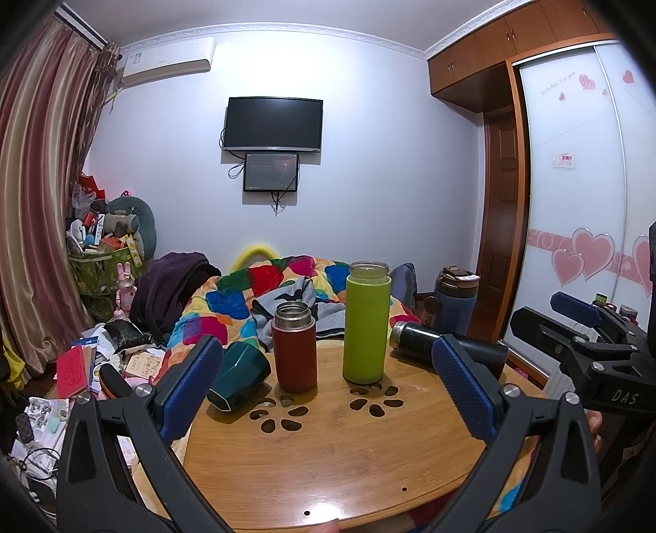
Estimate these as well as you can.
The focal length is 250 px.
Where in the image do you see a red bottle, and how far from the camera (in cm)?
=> (295,346), 32 cm
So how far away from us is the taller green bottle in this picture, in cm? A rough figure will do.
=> Approx. 33 cm.
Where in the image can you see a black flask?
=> (420,340)
